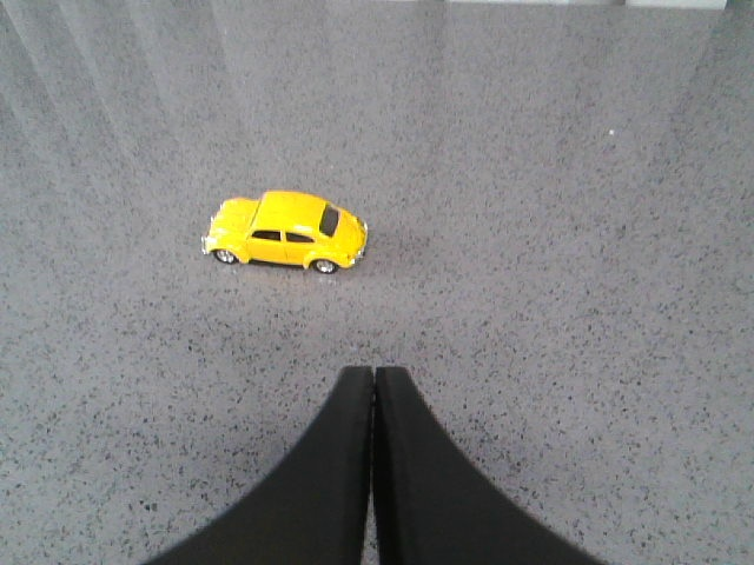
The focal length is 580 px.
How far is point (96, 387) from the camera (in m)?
0.34
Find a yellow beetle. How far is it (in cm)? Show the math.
Position in the image: (289, 228)
Edge pixels: (211, 222), (366, 238)
Apparent size = √((366 − 211)² + (238 − 222)²) = 156 px
Physical size ≈ 10.4 cm
Depth = focal length × physical size / apparent size = 580 × 10.4 / 156 = 38.7 cm
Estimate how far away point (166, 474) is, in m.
0.31
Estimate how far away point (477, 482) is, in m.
0.07
